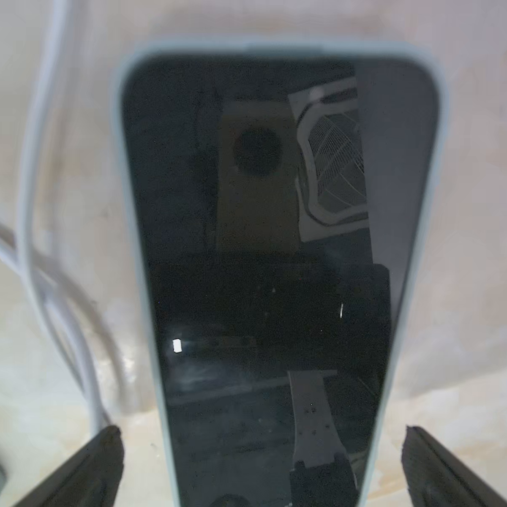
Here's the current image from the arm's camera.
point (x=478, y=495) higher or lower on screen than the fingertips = Lower.
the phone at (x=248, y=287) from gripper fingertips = 5 centimetres.
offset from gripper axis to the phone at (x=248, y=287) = Left 1 centimetre and up 5 centimetres.
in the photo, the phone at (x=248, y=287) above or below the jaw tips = Above.
